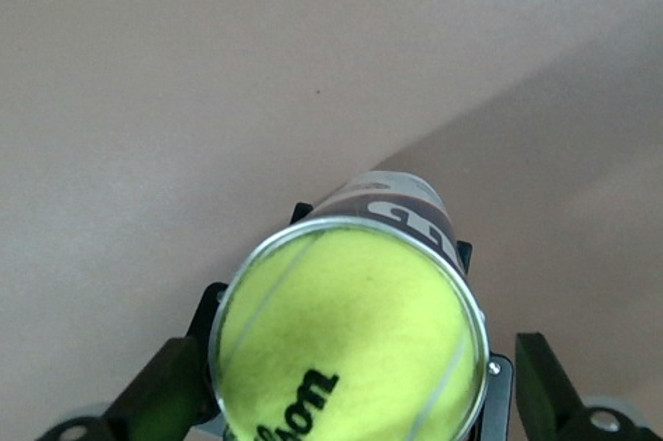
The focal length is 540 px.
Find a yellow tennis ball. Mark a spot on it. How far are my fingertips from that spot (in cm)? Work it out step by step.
Where the fingertips would meet: pixel (358, 345), depth ~ 16.4 cm
Yellow tennis ball: pixel (349, 361), depth ~ 13.8 cm
Ahead = object depth - fingertip depth = 13.8 - 16.4 = -2.6 cm
Right of the fingertips ~ -0.1 cm
Down from the fingertips ~ -0.5 cm
Straight-line distance = sqrt(ahead**2 + right**2 + down**2) = sqrt((-2.6)**2 + (-0.1)**2 + (-0.5)**2) = 2.6 cm
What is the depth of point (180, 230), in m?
0.36
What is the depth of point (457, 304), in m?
0.14
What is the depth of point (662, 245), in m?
0.35
